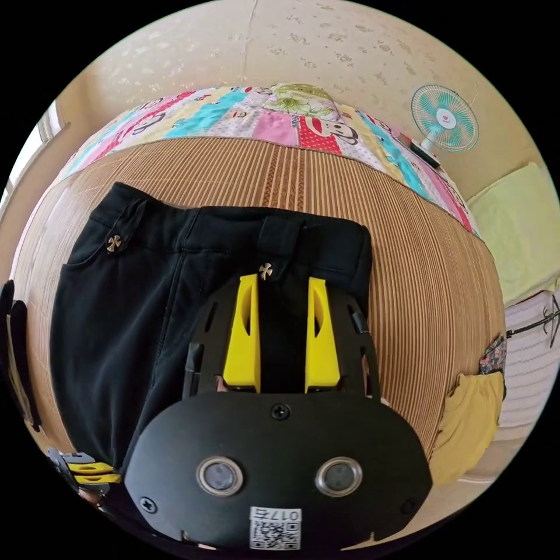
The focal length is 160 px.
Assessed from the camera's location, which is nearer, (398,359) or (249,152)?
(398,359)

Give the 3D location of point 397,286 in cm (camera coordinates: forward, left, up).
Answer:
(17.7, -15.3, -0.2)

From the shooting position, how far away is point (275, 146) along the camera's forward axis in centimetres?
23.2

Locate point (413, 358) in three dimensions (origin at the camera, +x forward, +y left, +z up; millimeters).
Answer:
(151, -172, -92)

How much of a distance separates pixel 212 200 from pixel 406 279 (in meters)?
0.272

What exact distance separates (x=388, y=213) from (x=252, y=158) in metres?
0.239

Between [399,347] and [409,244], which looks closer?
[399,347]

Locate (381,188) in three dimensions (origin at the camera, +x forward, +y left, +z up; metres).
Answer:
(0.244, -0.200, 0.186)

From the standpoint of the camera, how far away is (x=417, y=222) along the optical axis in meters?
0.237

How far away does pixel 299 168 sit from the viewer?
0.707ft

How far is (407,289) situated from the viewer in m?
0.179

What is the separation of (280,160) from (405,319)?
293mm

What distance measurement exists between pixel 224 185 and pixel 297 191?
95 millimetres

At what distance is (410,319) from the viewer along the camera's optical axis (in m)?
0.166

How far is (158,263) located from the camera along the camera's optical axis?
0.449 ft

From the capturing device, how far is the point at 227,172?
0.623 ft

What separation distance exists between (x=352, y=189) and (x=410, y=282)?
169 mm

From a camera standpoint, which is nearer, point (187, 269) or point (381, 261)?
point (187, 269)

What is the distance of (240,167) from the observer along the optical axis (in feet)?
0.647

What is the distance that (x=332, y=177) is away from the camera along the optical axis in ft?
0.729

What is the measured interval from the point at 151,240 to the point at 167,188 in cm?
8.7
